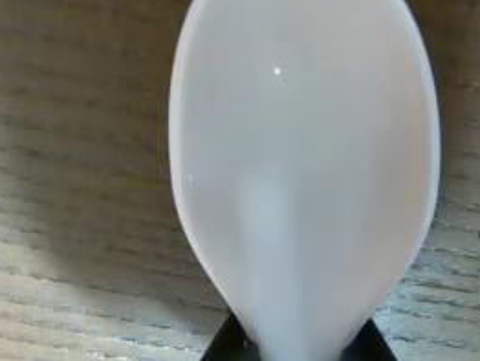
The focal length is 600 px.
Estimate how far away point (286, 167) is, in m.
0.078
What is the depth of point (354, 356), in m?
0.077
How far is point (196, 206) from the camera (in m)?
0.082
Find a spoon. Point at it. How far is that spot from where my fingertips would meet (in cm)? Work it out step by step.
Where the fingertips would meet: at (286, 348), depth ≈ 9.5 cm
Spoon: at (301, 88), depth ≈ 7.4 cm
Ahead = object depth - fingertip depth = 7.4 - 9.5 = -2.1 cm
Right of the fingertips ≈ 0.2 cm
Down from the fingertips ≈ -4.0 cm
Total distance = sqrt(ahead^2 + right^2 + down^2) = sqrt((-2.1)^2 + 0.2^2 + (-4.0)^2) = 4.5 cm
